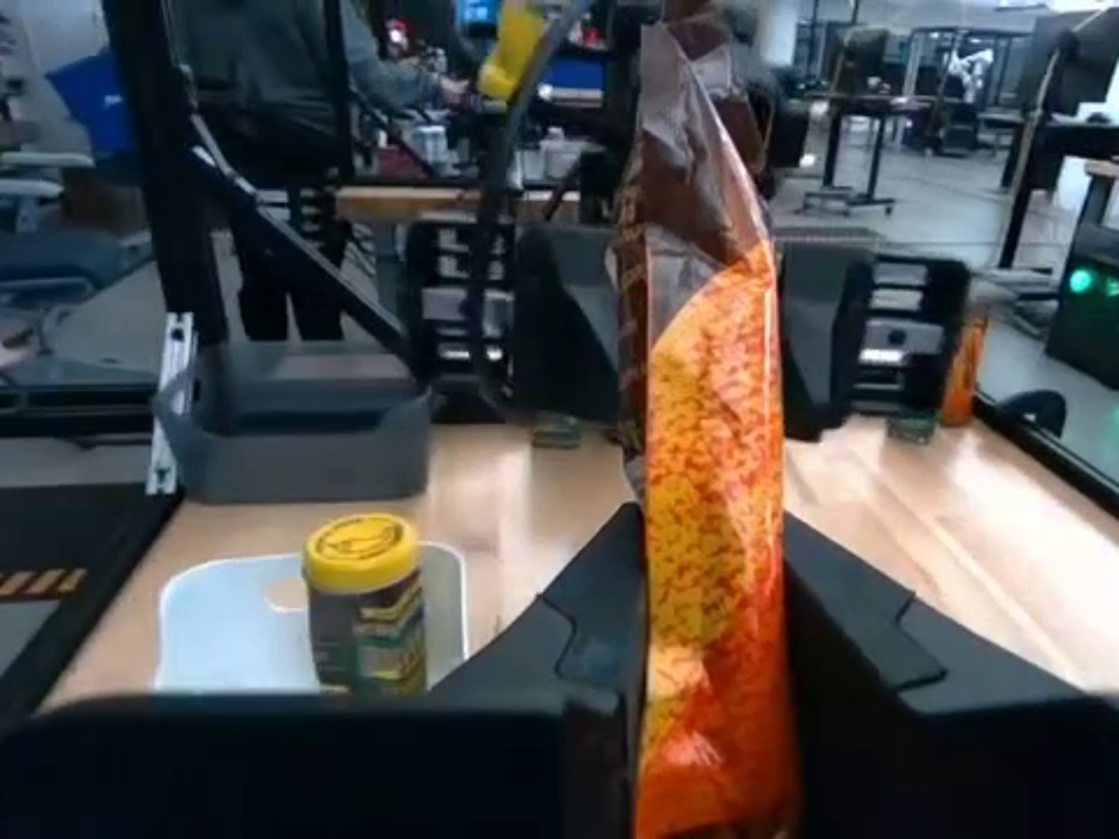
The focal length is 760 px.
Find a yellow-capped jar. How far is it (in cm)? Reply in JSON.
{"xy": [367, 604], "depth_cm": 32.8}
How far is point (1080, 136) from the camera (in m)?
3.411
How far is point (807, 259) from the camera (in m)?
0.226
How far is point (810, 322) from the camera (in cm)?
20.6
